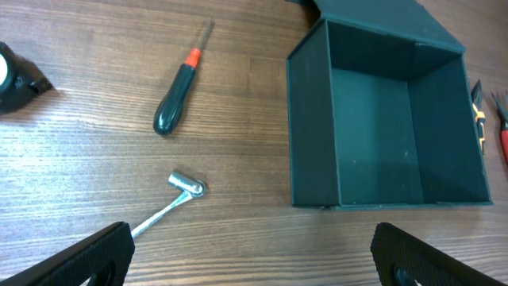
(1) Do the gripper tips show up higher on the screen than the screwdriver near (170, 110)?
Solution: No.
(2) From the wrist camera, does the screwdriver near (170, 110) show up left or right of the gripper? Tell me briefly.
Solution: From what I can see, left.
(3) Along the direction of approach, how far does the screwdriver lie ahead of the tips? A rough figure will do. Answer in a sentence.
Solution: I'd say 159 mm.
